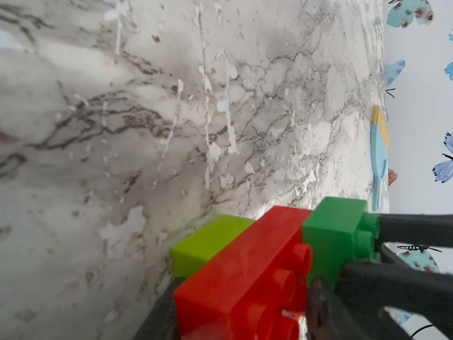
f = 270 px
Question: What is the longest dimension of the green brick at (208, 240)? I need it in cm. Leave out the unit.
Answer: 3.1

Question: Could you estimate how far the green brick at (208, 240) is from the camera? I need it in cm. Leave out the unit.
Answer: 9.7

